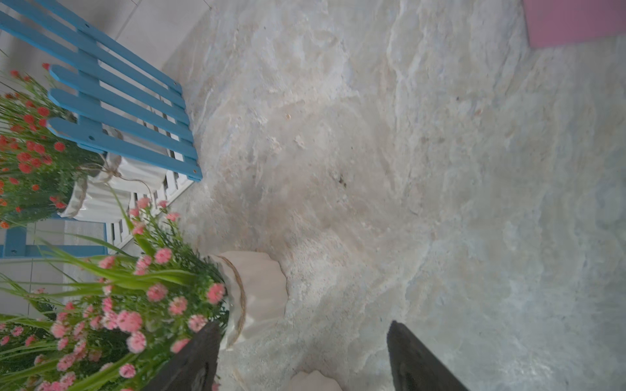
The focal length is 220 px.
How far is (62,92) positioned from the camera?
23.9 centimetres

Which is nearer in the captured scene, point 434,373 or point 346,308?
point 434,373

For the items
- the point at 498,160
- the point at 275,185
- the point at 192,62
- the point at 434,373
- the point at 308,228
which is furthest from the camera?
the point at 192,62

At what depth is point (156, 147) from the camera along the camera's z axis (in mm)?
331

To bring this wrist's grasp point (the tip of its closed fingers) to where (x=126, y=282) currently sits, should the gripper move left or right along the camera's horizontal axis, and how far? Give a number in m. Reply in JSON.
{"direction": "left", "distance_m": 0.122}

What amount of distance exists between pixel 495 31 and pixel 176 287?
324 millimetres

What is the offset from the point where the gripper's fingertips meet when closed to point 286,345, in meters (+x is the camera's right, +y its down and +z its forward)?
(-0.021, 0.096, 0.153)

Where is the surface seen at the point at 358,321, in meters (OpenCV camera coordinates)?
(0.054, 0.105, 0.214)

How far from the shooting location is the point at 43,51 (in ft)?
0.878

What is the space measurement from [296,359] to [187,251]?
0.165m

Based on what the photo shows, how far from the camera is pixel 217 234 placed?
32.7 centimetres

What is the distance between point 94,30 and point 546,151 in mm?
543

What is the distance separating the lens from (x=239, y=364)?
0.904 feet

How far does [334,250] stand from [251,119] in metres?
0.217

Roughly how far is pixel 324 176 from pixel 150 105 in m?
0.305

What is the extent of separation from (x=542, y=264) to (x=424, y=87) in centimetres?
16.7

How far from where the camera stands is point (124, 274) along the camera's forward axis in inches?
6.00

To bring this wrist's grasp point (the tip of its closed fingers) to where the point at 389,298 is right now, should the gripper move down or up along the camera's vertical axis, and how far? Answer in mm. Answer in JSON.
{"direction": "down", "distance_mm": 30}

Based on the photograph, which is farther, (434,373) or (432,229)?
(432,229)

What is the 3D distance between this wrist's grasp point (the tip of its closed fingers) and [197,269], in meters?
0.108

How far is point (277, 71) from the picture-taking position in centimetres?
31.2

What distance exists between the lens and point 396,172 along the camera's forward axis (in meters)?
0.216

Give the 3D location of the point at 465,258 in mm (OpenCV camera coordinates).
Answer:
(133, 40, 180)

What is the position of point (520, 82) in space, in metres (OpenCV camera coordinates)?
(0.176, -0.094, 0.177)

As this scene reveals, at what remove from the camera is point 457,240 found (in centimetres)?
18.4

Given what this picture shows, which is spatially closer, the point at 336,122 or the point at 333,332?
the point at 333,332

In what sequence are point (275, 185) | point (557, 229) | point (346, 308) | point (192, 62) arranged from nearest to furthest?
point (557, 229)
point (346, 308)
point (275, 185)
point (192, 62)
